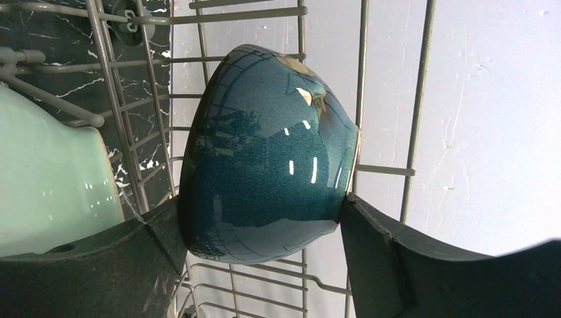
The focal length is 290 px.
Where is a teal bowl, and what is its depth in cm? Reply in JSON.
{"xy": [269, 157], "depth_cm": 11.8}
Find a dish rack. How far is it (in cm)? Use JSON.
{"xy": [139, 21], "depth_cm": 21.5}
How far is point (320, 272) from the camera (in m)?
0.323
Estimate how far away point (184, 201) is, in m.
0.120
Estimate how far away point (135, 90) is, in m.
0.260
